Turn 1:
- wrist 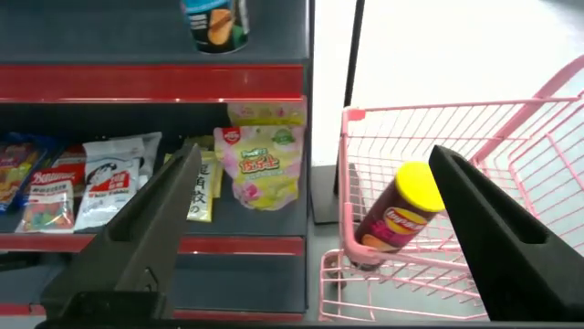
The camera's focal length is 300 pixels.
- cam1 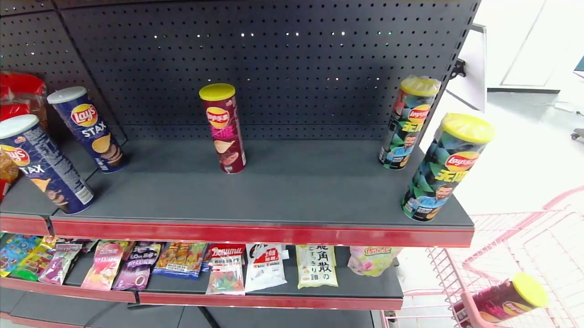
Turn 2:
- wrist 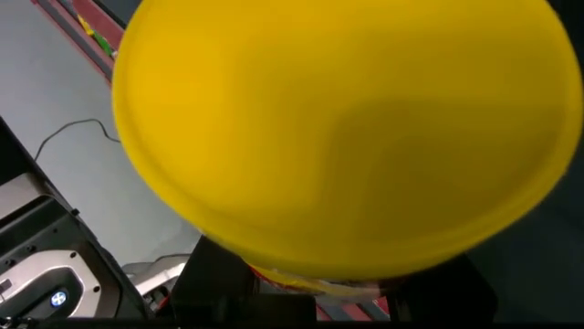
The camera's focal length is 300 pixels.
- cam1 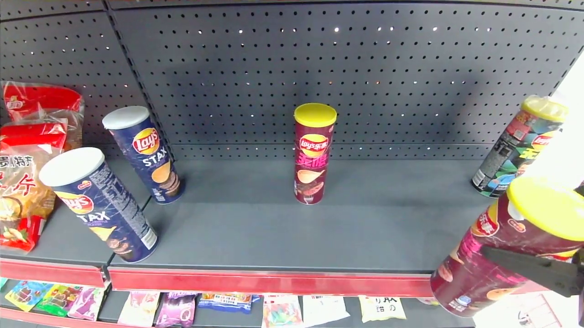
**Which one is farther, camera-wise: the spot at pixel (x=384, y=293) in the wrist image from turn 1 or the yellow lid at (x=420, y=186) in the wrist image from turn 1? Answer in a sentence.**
I'd go with the spot at pixel (x=384, y=293) in the wrist image from turn 1.

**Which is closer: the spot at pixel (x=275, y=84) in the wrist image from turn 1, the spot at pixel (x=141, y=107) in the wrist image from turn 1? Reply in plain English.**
Going with the spot at pixel (x=275, y=84) in the wrist image from turn 1.

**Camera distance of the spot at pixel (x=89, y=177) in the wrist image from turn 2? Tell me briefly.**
Maybe 134.6 cm.

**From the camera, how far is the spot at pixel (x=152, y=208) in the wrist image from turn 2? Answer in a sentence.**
The depth is 126.0 cm.

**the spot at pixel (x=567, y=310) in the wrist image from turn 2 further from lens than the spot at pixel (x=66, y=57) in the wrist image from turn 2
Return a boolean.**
False

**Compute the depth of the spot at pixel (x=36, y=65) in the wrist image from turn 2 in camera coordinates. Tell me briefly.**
Maybe 153.8 cm.

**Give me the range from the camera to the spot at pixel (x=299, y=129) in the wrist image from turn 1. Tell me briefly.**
58.7 cm.

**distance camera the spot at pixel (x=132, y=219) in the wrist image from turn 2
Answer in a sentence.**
That's 126.0 cm.

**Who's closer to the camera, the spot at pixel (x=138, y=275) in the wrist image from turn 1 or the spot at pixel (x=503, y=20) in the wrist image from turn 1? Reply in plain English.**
The spot at pixel (x=138, y=275) in the wrist image from turn 1.

